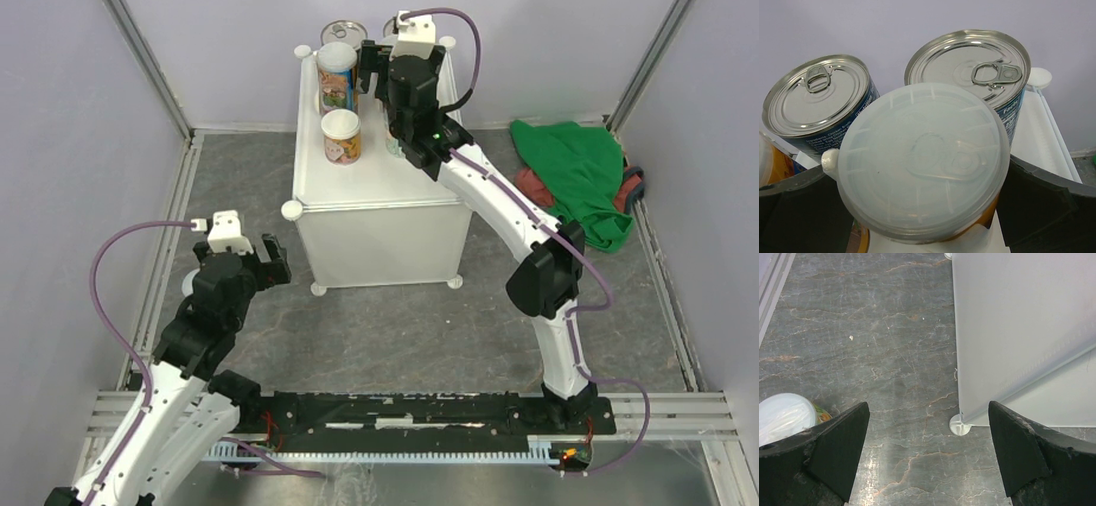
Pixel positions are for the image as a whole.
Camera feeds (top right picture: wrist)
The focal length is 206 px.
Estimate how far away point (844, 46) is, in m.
0.330
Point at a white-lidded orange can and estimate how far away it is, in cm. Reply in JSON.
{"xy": [922, 158], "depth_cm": 7.9}
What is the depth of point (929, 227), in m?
0.065
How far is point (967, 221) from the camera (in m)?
0.067
